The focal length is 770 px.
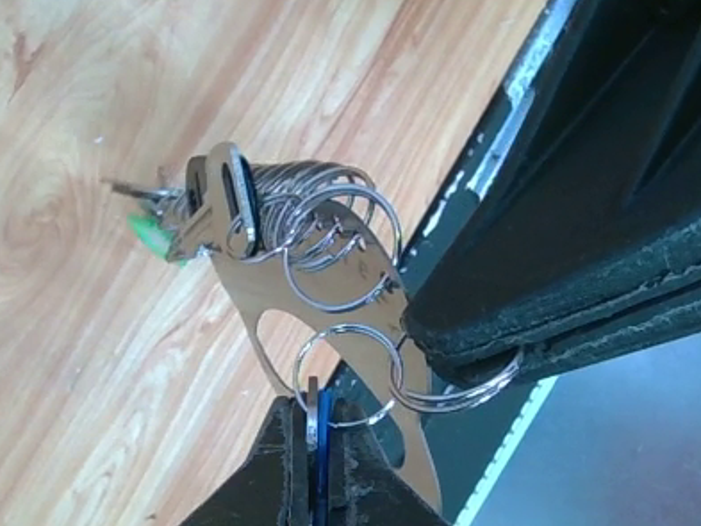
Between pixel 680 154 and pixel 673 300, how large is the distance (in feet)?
0.070

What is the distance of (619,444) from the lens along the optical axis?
1.634 feet

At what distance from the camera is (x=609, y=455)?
49.6cm

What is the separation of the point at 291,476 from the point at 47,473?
0.302 meters

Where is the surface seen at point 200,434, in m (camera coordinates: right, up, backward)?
(-0.077, -0.088, -0.386)

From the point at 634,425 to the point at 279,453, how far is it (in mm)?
442

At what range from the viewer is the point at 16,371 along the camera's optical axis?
13.60 inches

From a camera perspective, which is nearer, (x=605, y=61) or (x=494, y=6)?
(x=605, y=61)

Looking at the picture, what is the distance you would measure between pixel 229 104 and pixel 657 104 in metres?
0.266

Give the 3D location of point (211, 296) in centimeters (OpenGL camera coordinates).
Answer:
(-6.8, -1.7, -37.6)

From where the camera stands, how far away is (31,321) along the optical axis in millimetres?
344

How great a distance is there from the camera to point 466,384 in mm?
124

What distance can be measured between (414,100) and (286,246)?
269 millimetres

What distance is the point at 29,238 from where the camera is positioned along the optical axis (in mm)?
339

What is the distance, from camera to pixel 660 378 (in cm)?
50.2

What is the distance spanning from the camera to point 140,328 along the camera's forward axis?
365 millimetres

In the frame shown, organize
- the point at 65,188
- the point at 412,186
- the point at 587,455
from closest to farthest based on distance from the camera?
1. the point at 65,188
2. the point at 412,186
3. the point at 587,455

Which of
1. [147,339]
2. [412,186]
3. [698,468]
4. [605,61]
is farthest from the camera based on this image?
[698,468]

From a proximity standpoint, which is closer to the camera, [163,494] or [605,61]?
[605,61]

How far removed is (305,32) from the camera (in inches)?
14.68

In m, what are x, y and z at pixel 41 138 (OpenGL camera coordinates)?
(-0.134, 0.054, -0.334)

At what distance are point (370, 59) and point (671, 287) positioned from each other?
29.9cm

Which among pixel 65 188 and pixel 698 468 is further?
pixel 698 468
